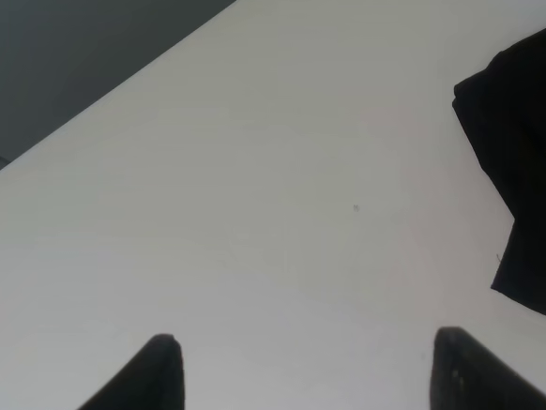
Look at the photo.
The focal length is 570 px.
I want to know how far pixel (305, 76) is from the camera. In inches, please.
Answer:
I'd say 15.7 in.
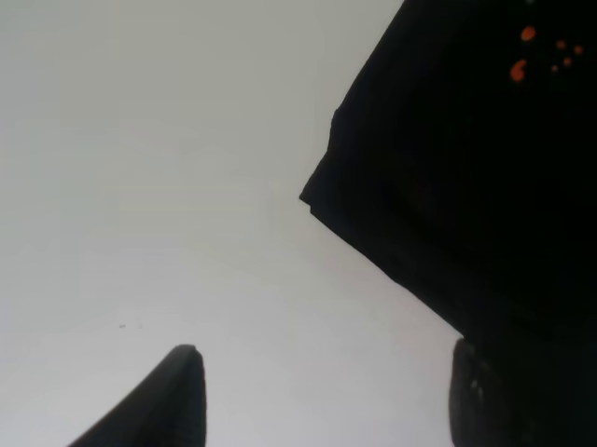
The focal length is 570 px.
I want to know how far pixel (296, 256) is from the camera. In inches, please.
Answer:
I'd say 10.2 in.
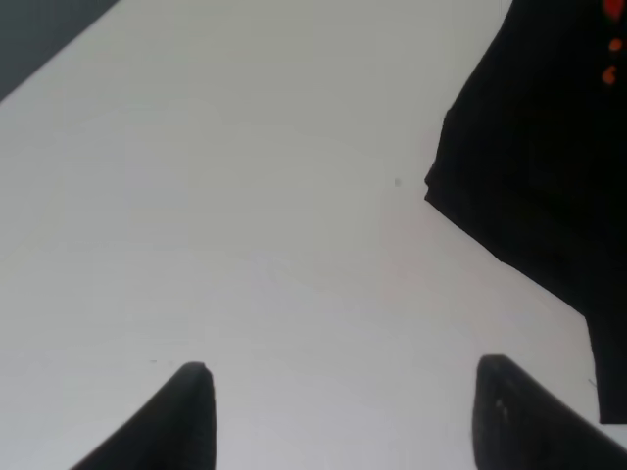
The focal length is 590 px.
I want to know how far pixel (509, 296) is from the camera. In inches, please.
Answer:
I'd say 11.2 in.
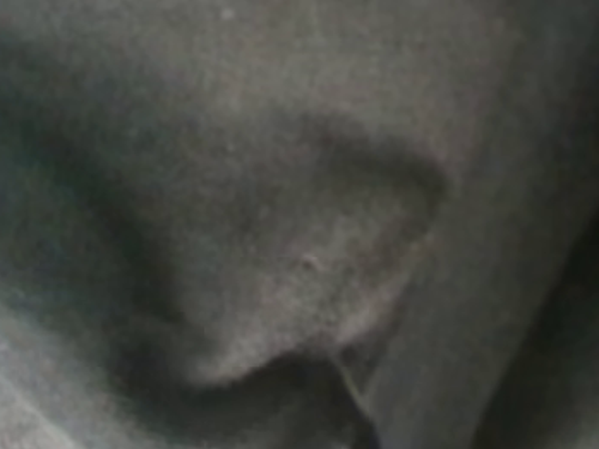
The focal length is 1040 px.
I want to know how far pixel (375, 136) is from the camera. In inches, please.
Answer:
I'd say 4.6 in.
